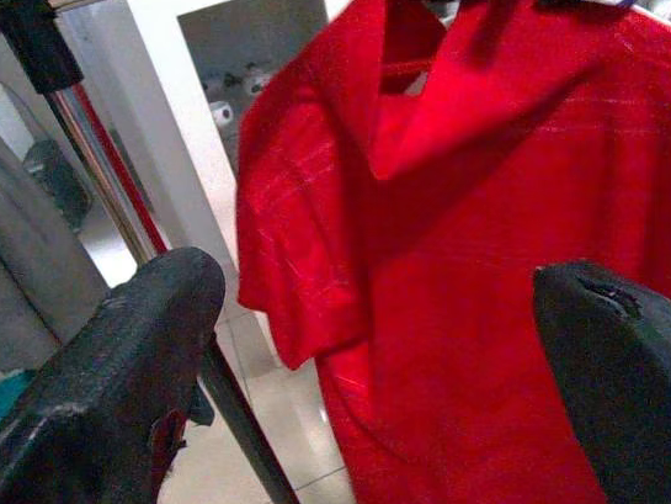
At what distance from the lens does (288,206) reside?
393mm

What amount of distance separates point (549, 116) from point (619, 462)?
241mm

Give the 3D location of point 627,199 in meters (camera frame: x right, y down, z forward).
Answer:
(0.163, -0.030, 0.275)

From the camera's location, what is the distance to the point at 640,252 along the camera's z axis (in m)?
0.282

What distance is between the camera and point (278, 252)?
1.350 ft

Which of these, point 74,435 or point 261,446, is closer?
point 74,435

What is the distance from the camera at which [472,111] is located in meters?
0.265

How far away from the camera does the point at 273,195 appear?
1.286 feet

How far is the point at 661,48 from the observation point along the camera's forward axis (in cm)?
24.1

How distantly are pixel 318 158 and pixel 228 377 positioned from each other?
0.185 meters

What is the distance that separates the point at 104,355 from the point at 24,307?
1.187m

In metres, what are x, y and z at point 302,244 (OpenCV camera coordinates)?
(-0.028, -0.006, 0.409)

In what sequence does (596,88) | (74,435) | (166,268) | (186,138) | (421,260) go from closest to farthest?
(74,435) < (166,268) < (596,88) < (421,260) < (186,138)

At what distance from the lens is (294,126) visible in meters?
0.365

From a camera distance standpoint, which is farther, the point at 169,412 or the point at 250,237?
the point at 250,237

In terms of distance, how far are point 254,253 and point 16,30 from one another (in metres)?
0.235

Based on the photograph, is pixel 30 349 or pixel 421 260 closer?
pixel 421 260

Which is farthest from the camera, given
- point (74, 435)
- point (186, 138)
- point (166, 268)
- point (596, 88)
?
point (186, 138)

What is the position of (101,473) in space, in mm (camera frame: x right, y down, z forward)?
(-29, 28, 62)

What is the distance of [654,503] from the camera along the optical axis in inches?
2.76

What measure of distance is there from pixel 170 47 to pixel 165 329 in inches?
32.30

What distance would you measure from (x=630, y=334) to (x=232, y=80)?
3.472 ft

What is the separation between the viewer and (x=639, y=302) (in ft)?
0.245
